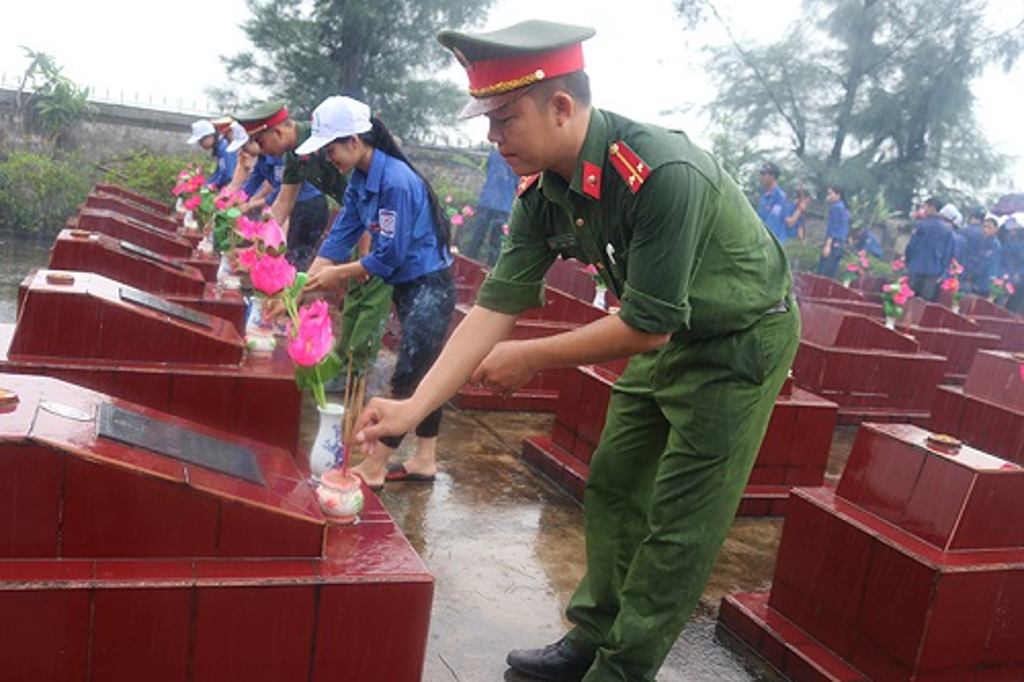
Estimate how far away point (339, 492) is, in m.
2.443
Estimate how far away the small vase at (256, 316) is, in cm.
395.5
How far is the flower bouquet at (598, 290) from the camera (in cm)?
711.7
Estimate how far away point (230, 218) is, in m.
5.803
